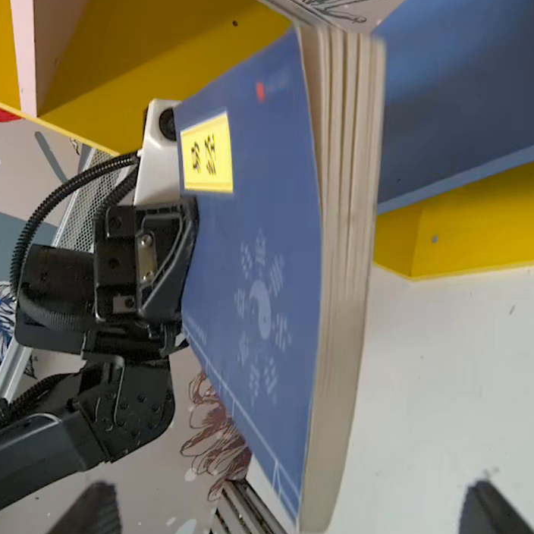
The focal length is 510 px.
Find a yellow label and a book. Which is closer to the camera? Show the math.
Yellow label: pixel (209, 137), depth: about 23.2 cm
Book: pixel (280, 131), depth: about 15.0 cm
Compare the depths: 15.0 < 23.2
Answer: book
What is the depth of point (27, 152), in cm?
75.9
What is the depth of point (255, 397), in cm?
18.0
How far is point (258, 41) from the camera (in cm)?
51.9
